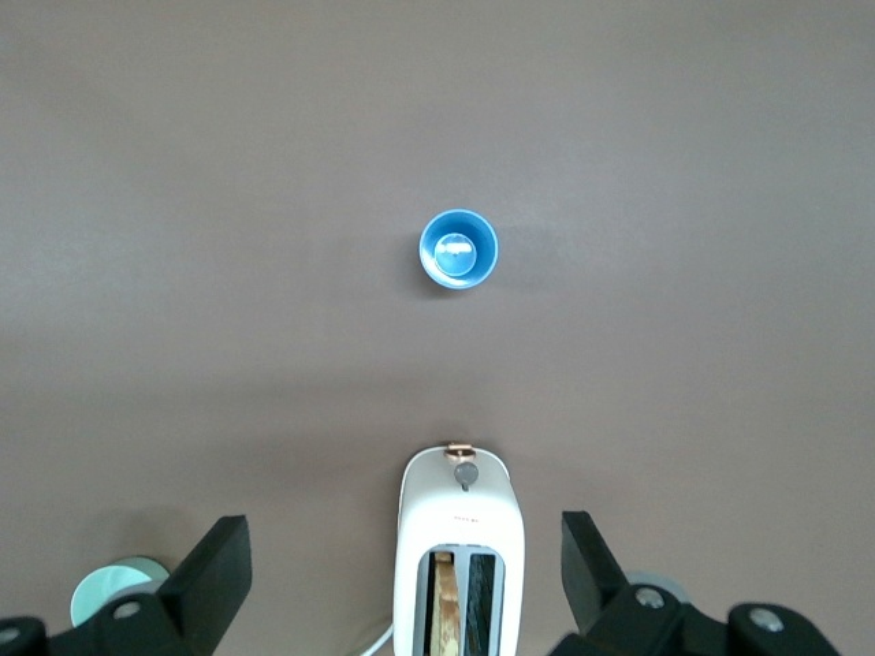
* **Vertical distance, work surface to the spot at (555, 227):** 0 cm
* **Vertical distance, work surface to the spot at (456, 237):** 2 cm
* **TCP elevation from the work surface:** 50 cm
